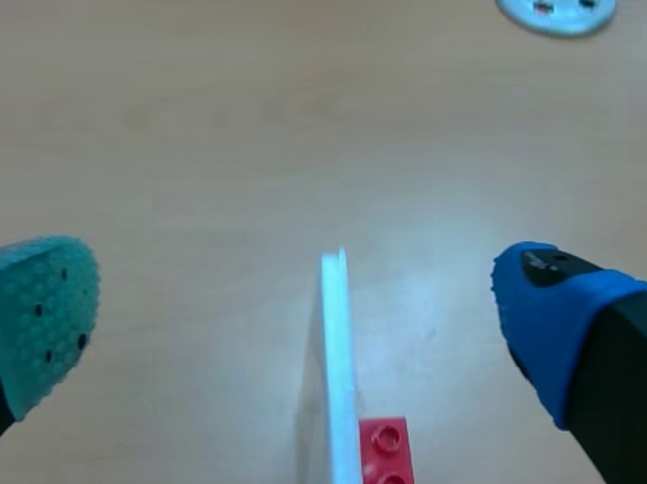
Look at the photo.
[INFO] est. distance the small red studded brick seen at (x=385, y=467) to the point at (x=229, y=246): 12.6 cm
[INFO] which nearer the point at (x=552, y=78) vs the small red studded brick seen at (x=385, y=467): the small red studded brick seen at (x=385, y=467)
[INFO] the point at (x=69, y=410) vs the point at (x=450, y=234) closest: the point at (x=69, y=410)
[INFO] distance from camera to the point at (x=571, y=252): 28.0 cm
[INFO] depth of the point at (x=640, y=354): 7.8 cm
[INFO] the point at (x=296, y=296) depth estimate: 25.9 cm
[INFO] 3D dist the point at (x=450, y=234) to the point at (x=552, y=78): 14.5 cm
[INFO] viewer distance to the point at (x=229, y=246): 27.2 cm
